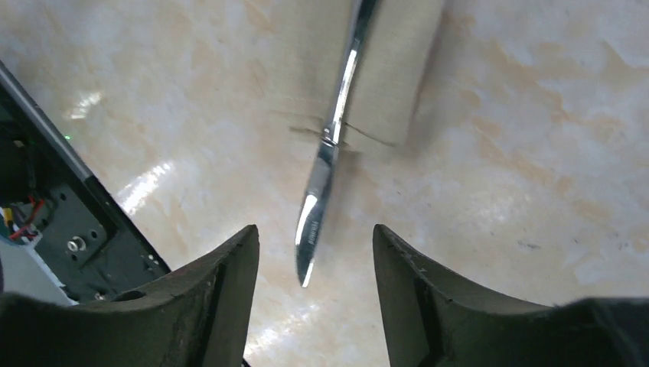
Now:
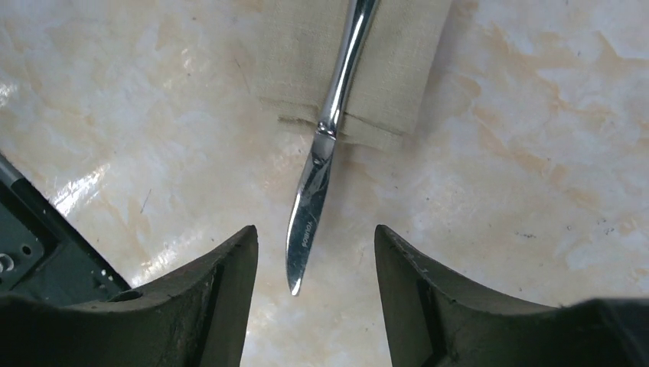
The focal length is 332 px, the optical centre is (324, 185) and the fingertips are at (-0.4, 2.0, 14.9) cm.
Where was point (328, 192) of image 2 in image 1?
[333, 195]
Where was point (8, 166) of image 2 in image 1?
[83, 165]
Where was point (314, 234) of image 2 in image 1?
[319, 233]
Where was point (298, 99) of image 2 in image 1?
[303, 111]
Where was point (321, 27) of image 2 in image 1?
[324, 47]
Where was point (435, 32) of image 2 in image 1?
[423, 51]
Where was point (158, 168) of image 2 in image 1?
[193, 170]
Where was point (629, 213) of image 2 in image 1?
[644, 229]
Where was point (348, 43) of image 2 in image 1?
[346, 61]
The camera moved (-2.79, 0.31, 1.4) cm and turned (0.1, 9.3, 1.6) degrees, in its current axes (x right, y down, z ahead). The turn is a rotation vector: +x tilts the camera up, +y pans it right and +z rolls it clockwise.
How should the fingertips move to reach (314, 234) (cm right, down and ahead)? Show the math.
Match in image 1: (319, 233)
Lens distortion: small
Without the rotation = (319, 233) rotated by (-0.1, -9.3, -1.6) degrees = (266, 235)
Shift in x = 266 − 314 = -48 px
Pixels from centre = 266 − 324 = -58 px
Depth = (focal length × move right − pixels from centre × move ahead) / shift = (332 × (-2.79) − (-58) × 1.4) / (-48) = (-926.28 − (-81.2)) / (-48) = -845.08 / (-48) = 17.6 cm
Right of the camera = (x − centre x) × depth / focal length = (314 − 324) × 17.6 / 332 = -0.5 cm
Down from the camera = (y − centre y) × depth / focal length = (234 − 185) × 17.6 / 332 = 2.6 cm
Offset = (right, down, depth) − fingertips = (-0.5, 2.6, 17.6) − (-0.4, 2.0, 14.9) = (-0.1, 0.6, 2.7) cm
Between the fingers? no
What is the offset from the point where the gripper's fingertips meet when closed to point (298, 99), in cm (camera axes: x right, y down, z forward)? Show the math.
Match in image 1: (303, 111)
Lens distortion: small
Without the rotation = (303, 111) rotated by (-0.1, -9.3, -1.6) degrees = (246, 111)
Shift in x = 246 − 298 = -52 px
Pixels from centre = 246 − 324 = -78 px
Depth = (focal length × move right − pixels from centre × move ahead) / shift = (332 × (-2.79) − (-78) × 1.4) / (-52) = (-926.28 − (-109.2)) / (-52) = -817.08 / (-52) = 15.7 cm
Right of the camera = (x − centre x) × depth / focal length = (298 − 324) × 15.7 / 332 = -1.2 cm
Down from the camera = (y − centre y) × depth / focal length = (99 − 185) × 15.7 / 332 = -4.1 cm
Offset = (right, down, depth) − fingertips = (-1.2, -4.1, 15.7) − (-0.4, 2.0, 14.9) = (-0.8, -6.1, 0.8) cm
Between the fingers? no
